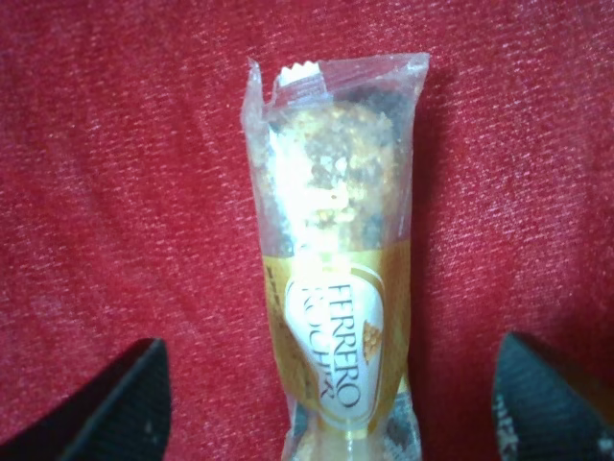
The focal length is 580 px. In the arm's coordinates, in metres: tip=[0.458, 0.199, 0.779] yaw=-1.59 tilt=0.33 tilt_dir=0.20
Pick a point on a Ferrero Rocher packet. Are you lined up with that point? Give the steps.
Ferrero Rocher packet: pixel (336, 270)
Where the gripper would land: (330, 358)
Error right in the image ≈ 0.002 m
Error up in the image ≈ 0.021 m
Image right, in the arm's axes = (cos(yaw), sin(yaw)) = (cos(-1.59), sin(-1.59)) = (-0.019, -1.000)
Image up, in the arm's axes = (-sin(yaw), cos(yaw)) = (1.000, -0.019)
Move = error right × image right + error up × image up = 0.002 × (-0.019, -1.000) + 0.021 × (1.000, -0.019) = (0.021, -0.002) m
Goal = tip + move = (0.458, 0.199) + (0.021, -0.002) = (0.479, 0.197) m
Distance to move = √(0.021² + (-0.002)²) = 0.021 m
Lined up (within 0.02 m)? 0.021 ≥ 0.02, so no
